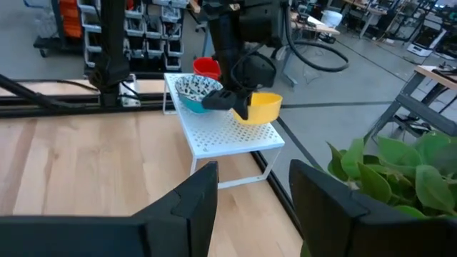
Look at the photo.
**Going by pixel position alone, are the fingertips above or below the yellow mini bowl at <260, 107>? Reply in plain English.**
In the image, the fingertips are below the yellow mini bowl at <260, 107>.

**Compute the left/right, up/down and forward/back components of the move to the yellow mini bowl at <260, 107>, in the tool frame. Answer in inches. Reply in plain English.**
The fingertips will meet the yellow mini bowl at <260, 107> after a gripper-frame move of 2.1 in to the right, 2.8 in down and 14.7 in forward.

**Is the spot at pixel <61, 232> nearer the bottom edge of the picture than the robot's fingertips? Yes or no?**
Yes.

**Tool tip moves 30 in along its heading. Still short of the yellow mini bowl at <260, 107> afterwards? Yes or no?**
No

